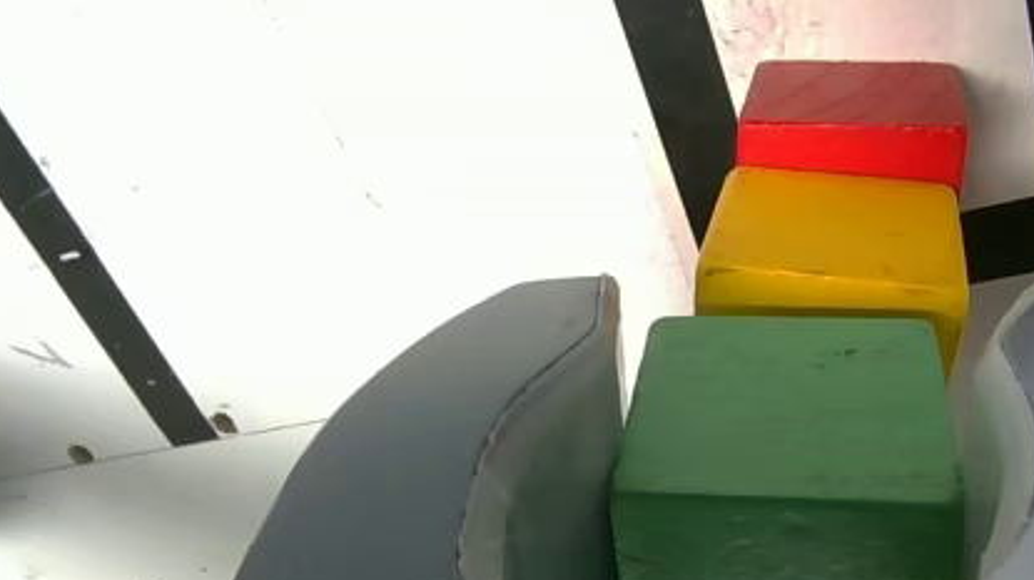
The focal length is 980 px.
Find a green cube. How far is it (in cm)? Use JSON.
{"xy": [788, 486], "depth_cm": 10.5}
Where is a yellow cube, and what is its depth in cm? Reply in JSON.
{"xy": [801, 240], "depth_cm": 15.4}
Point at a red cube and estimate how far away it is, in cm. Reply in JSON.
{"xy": [833, 115], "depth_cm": 17.4}
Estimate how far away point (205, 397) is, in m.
0.298
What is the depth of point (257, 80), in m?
0.235
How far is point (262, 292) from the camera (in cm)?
27.0
